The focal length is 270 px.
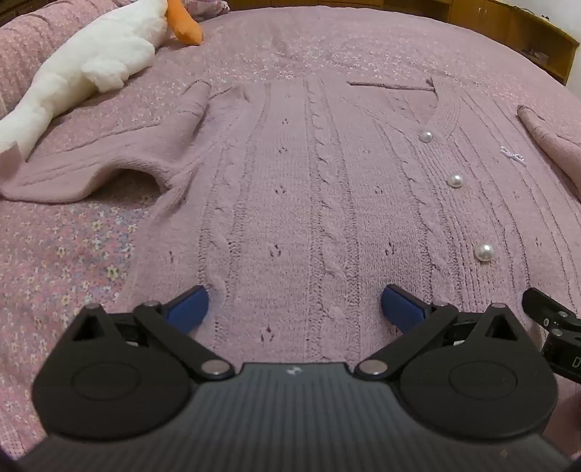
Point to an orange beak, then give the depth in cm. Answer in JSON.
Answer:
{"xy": [184, 24], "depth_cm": 54.9}

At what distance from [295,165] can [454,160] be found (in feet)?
0.50

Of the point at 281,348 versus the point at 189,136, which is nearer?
the point at 281,348

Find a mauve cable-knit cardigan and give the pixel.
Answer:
(320, 189)

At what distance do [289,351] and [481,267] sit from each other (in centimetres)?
13.6

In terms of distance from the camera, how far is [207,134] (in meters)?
0.26

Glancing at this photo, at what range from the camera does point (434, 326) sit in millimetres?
75

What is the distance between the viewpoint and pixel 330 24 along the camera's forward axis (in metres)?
0.63

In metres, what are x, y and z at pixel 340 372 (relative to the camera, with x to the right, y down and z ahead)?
(0.011, 0.036, 0.060)

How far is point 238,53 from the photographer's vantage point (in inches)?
18.45

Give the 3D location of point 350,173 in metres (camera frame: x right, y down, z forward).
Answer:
(0.043, -0.042, 0.208)

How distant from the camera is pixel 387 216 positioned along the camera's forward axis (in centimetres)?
18.0

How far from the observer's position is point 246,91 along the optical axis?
309 mm

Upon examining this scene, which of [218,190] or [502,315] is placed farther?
[218,190]

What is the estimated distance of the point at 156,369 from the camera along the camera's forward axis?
5.4cm

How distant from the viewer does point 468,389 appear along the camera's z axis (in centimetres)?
4.5

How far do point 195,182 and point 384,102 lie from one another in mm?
241

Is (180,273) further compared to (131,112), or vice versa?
(131,112)

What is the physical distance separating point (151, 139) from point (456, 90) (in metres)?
0.42
